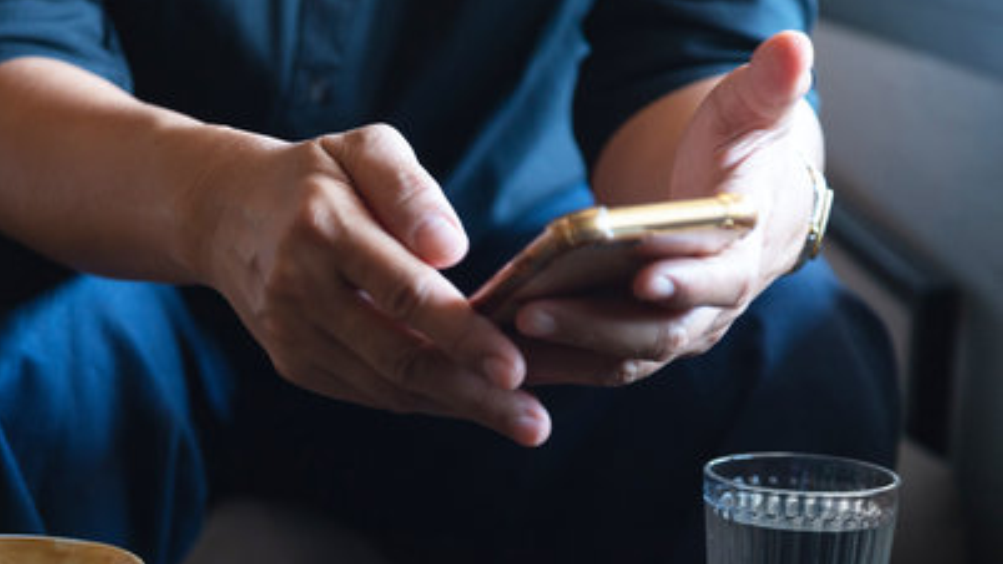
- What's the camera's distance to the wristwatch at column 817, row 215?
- 1.26 metres
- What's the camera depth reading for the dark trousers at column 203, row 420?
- 1.45 metres
